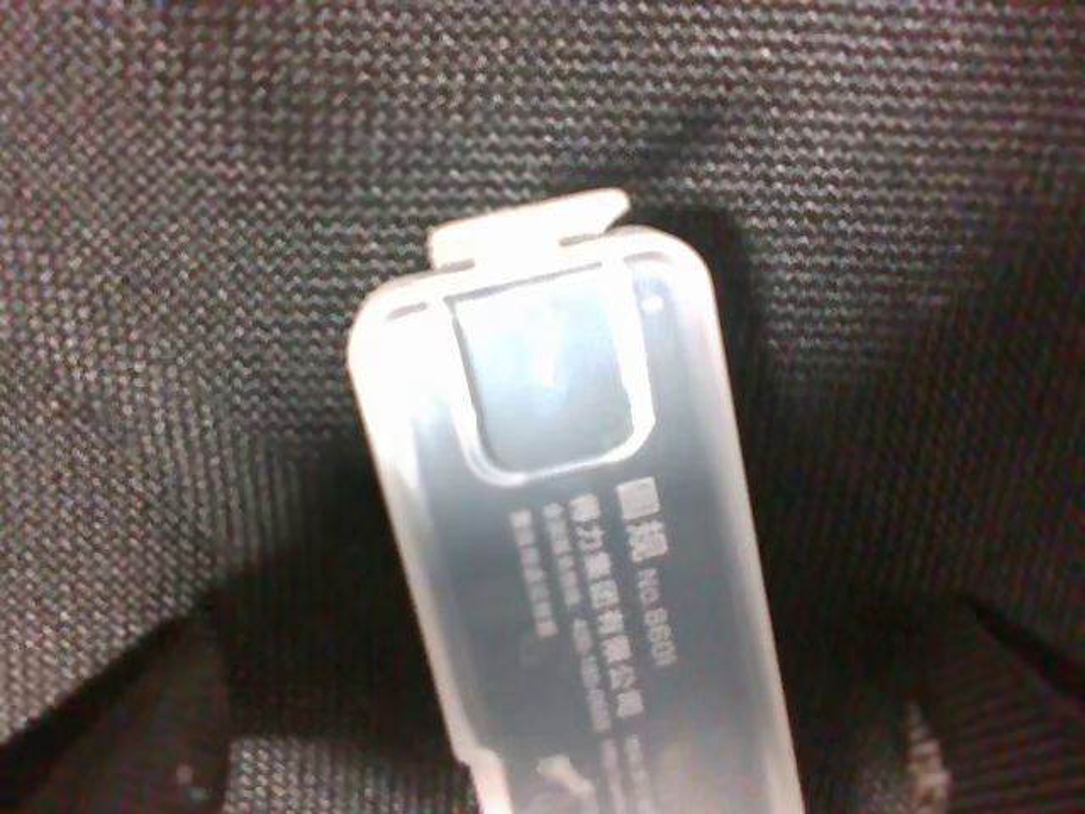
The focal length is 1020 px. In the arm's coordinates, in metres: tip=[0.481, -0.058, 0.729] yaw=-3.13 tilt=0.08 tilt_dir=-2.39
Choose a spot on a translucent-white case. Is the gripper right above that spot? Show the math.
Translucent-white case: at (577, 562)
Going straight down, the gripper lands at: (581, 663)
Offset right in the picture ≈ -0.003 m
Offset up in the picture ≈ 0.026 m
Picture right, in the arm's axes = (cos(yaw), sin(yaw)) = (cos(-3.13), sin(-3.13)) = (-1.000, -0.012)
Picture up, in the arm's axes = (-sin(yaw), cos(yaw)) = (0.012, -1.000)
Move = offset right · picture right + offset up · picture up = -0.003 · (-1.000, -0.012) + 0.026 · (0.012, -1.000) = (0.003, -0.026) m
Goal = tip + move = (0.481, -0.058) + (0.003, -0.026) = (0.484, -0.084) m
Distance to move = √(0.003² + (-0.026)²) = 0.026 m
Lined up (within 0.02 m)? 0.026 ≥ 0.02, so no
